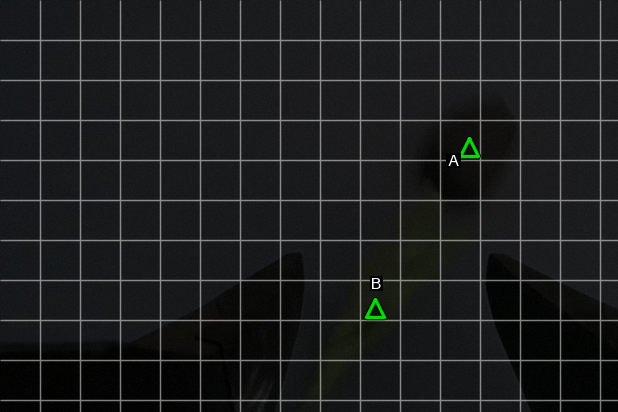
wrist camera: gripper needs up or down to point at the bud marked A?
up
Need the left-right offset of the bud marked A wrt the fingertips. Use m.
0.037 m right
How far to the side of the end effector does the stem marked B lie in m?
0.005 m left
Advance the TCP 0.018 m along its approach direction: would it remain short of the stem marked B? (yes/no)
yes
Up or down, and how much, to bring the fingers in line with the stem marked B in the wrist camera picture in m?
0.040 m down
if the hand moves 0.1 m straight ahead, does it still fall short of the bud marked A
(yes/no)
no
